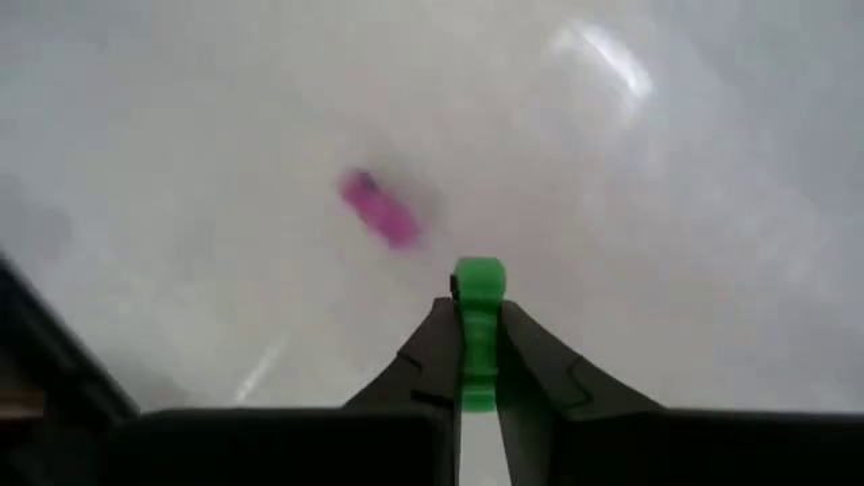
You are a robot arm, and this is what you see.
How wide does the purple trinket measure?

0.016 m

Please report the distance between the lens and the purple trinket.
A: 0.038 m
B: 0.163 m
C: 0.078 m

B: 0.163 m

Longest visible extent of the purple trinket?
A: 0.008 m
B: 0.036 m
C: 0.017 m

B: 0.036 m

